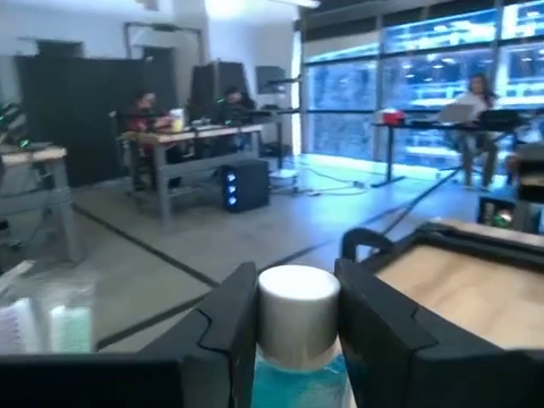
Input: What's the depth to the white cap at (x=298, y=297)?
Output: From the lens, the white cap at (x=298, y=297) is about 3.4 inches away.
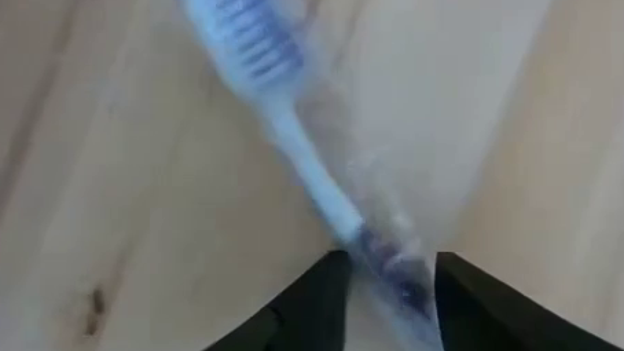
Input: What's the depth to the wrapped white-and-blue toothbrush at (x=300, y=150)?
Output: From the lens, the wrapped white-and-blue toothbrush at (x=300, y=150) is about 3.8 inches away.
